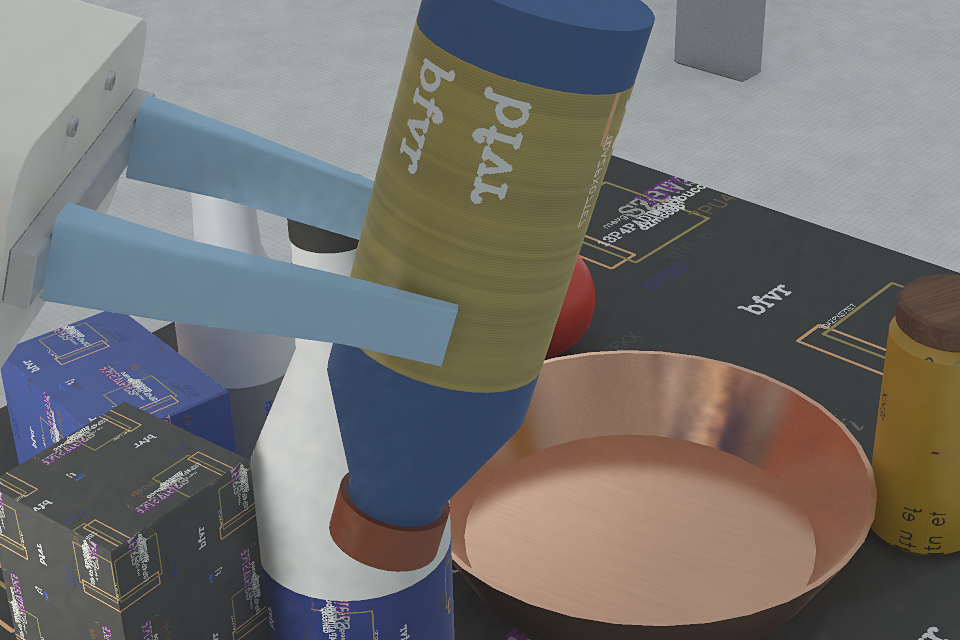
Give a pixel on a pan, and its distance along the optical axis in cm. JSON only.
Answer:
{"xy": [661, 502], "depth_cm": 89.6}

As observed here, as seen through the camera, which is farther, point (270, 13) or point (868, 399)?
point (270, 13)

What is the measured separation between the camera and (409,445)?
398mm

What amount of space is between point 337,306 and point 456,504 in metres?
0.52

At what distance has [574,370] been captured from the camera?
949mm

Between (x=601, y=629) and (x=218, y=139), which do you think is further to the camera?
(x=601, y=629)

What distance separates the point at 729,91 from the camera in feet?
9.64

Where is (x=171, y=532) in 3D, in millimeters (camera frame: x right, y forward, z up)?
(-109, 577, -75)

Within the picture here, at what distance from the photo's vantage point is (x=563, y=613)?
0.76m

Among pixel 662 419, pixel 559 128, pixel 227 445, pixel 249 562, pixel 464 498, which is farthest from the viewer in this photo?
pixel 662 419

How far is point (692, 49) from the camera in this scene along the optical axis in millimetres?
3015

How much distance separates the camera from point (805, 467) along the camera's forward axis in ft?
2.94

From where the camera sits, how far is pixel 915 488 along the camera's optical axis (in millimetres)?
833

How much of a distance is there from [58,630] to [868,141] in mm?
2324

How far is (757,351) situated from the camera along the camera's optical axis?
3.400ft

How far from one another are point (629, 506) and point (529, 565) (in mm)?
74

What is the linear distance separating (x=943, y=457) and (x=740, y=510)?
0.12m

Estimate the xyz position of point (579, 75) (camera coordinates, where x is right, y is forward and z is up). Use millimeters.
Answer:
(22, 356, 53)
